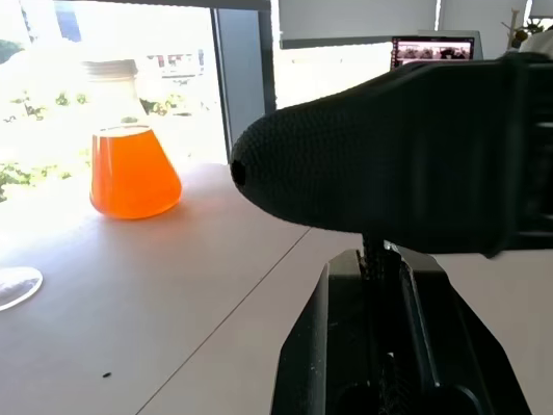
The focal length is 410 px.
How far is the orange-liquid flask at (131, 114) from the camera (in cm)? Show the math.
Real size ≈ 17.4 cm
Opposite edges: (129, 59), (137, 217)
Apparent size = √((137 - 129)² + (217 - 59)²) = 158 px
Distance = focal length · real size / apparent size = 410 · 17.4 / 158 = 45.2 cm
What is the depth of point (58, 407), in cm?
23.8
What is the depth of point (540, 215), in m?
0.063
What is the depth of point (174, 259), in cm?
39.4
